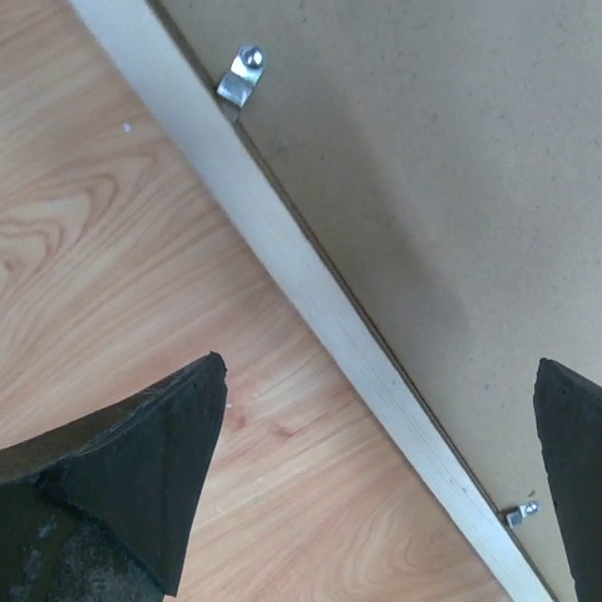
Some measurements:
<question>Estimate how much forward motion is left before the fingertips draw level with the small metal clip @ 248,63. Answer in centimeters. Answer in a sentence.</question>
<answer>Looking down the gripper's axis, the fingertips are behind the small metal clip @ 248,63 by 11.0 cm.</answer>
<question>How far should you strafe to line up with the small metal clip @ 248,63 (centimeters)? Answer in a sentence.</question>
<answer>The horizontal offset in the image from the tool tip to the small metal clip @ 248,63 is 4.7 cm to the left.</answer>
